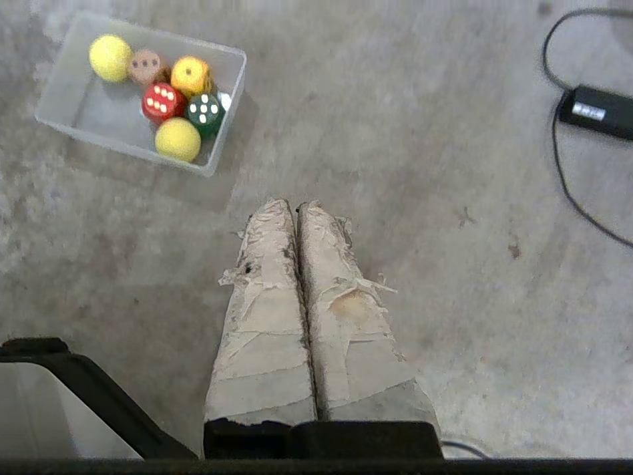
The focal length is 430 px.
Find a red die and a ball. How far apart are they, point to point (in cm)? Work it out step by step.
Red die: at (160, 101), depth ≈ 61.7 cm
Ball: at (111, 58), depth ≈ 62.7 cm
Gap in the image plane ≈ 10.0 cm
Depth gap = 62.7 − 61.7 = 1.0 cm
Distance = √(gap in the image plane² + depth gap²) = √(10.0² + 1.0²) = 10.0 cm
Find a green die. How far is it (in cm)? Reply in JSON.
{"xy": [205, 114], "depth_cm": 60.9}
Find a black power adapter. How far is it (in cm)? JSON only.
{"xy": [607, 113], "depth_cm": 59.8}
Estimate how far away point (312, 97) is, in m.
0.66
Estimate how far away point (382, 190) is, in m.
0.63
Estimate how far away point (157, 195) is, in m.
0.65
